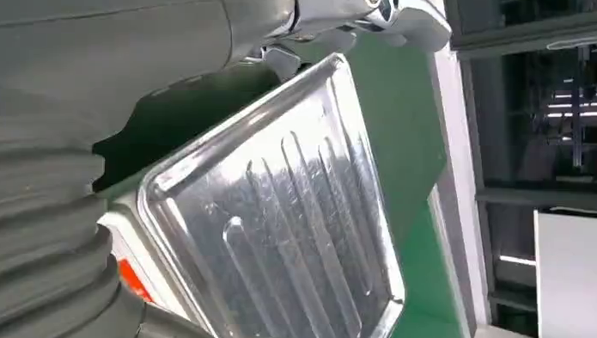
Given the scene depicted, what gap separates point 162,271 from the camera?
21.8 cm

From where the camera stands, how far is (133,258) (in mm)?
207

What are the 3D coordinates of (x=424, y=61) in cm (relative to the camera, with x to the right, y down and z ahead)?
(23.6, -20.0, 68.9)

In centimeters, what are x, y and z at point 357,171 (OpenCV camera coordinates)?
(6.0, 0.3, 37.6)

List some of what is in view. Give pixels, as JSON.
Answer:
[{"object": "tray", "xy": [284, 223]}]

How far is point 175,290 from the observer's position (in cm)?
22.5

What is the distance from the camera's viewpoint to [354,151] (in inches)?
14.51

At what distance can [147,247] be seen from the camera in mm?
209

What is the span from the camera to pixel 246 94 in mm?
356

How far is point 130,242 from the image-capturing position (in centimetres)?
20.4

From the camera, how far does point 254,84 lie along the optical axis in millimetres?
366
